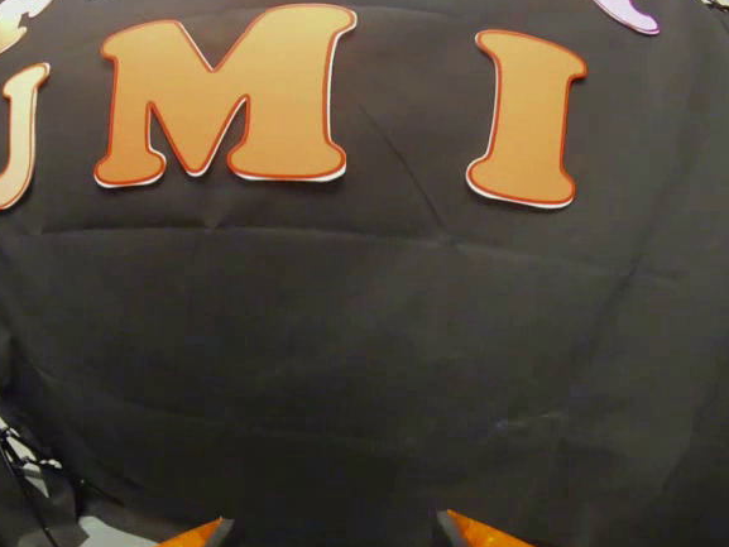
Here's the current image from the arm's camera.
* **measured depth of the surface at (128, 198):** 55 cm
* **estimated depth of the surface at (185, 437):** 70 cm
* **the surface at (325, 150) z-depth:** 54 cm
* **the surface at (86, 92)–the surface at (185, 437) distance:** 78 cm
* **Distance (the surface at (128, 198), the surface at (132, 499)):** 94 cm
